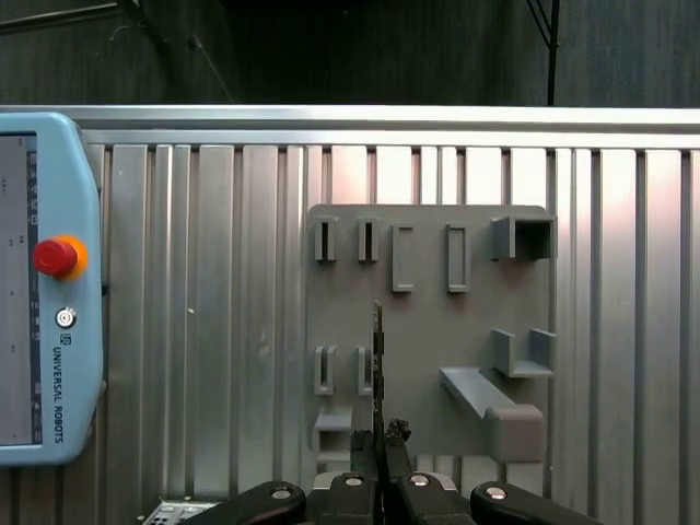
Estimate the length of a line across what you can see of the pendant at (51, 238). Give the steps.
Physical span ≈ 28.9 cm
Opposite edges: (51, 113), (51, 464)
Span in the image = 464 - 113 = 351 px
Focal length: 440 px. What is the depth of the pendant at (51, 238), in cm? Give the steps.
Depth = focal length · physical span / span in the image = 440 · 28.9 / 351 = 36.2 cm
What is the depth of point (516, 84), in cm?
119.5
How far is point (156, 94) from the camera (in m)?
1.22
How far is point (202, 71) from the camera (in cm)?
121.4
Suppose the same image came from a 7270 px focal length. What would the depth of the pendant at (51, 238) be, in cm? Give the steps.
Depth = focal length · physical span / span in the image = 7270 · 28.9 / 351 = 598.6 cm
